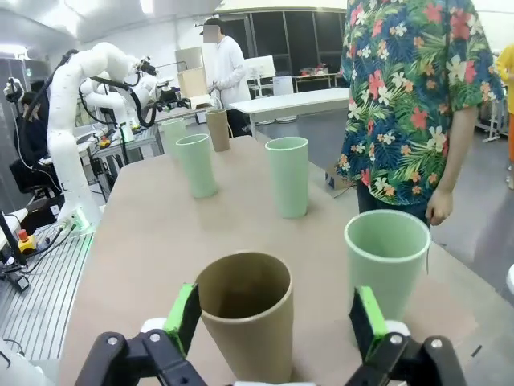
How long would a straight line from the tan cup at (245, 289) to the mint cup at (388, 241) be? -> Roughly 17 centimetres.
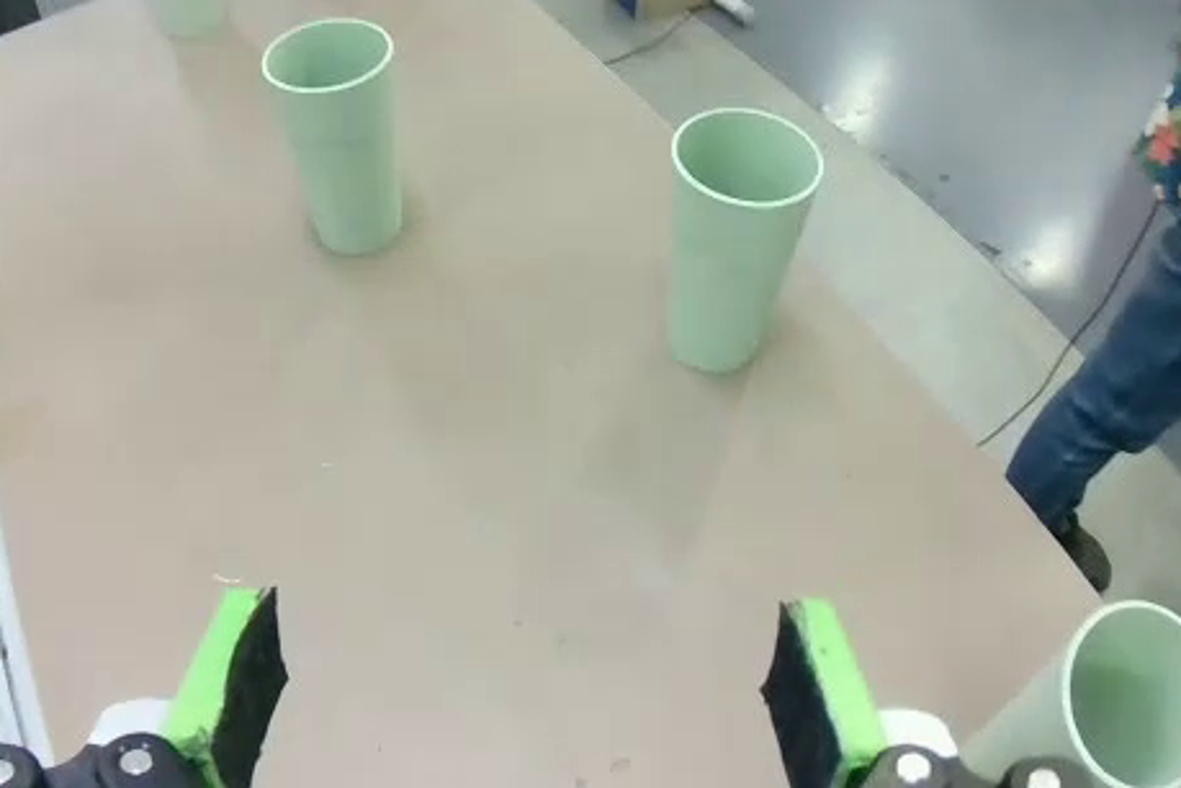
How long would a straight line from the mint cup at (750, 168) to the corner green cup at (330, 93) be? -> Roughly 27 centimetres.
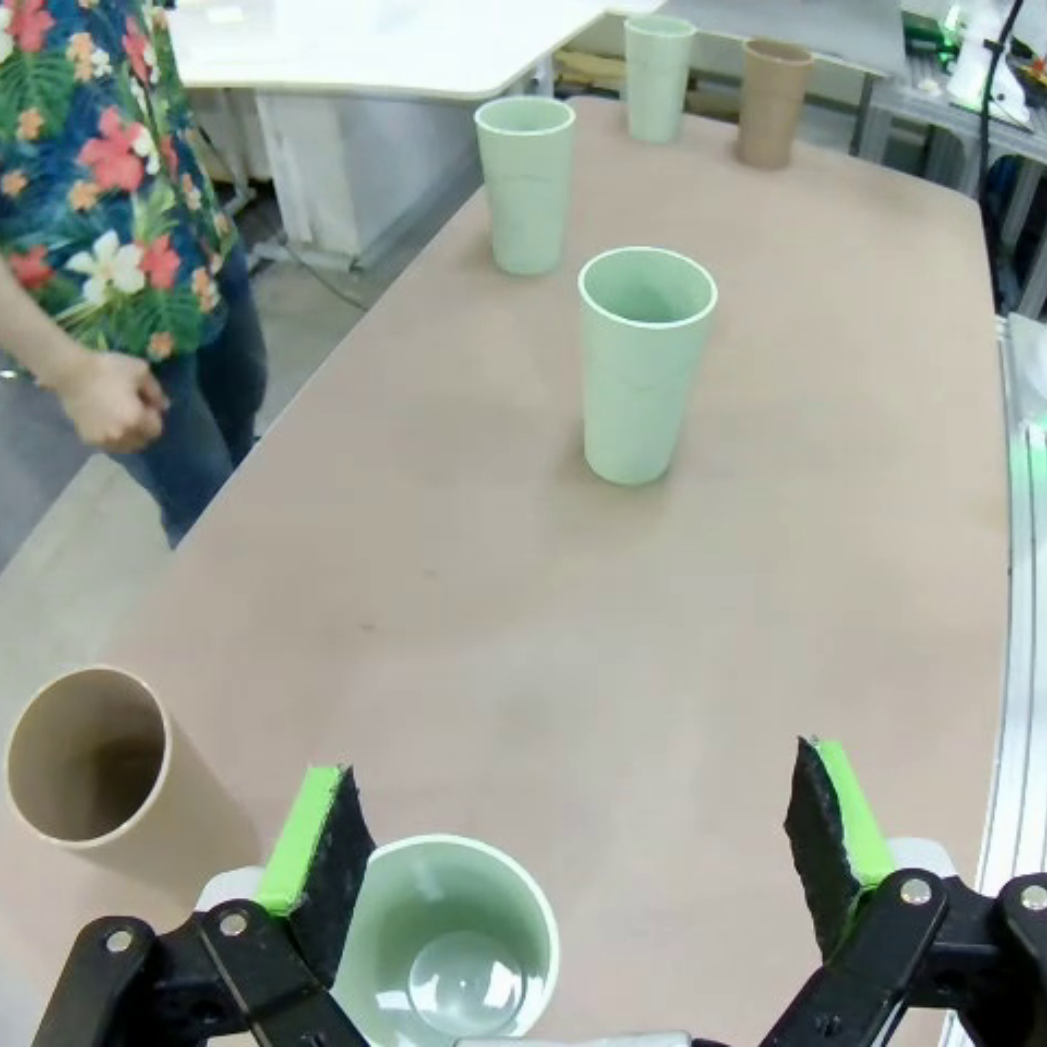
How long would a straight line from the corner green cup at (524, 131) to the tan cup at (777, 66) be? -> Roughly 39 centimetres.
